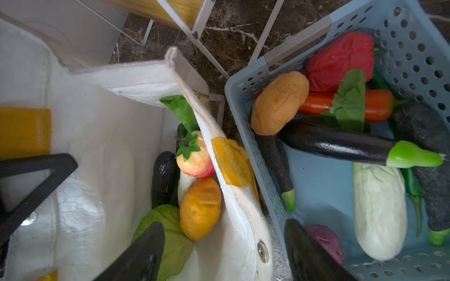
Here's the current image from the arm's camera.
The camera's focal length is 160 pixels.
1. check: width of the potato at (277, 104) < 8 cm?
Yep
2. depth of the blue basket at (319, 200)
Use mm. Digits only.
244
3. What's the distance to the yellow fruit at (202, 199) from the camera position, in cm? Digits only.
22
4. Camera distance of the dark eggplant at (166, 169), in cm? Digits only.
29
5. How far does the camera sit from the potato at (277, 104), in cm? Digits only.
20
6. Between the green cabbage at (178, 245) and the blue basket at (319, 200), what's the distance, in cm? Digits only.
23
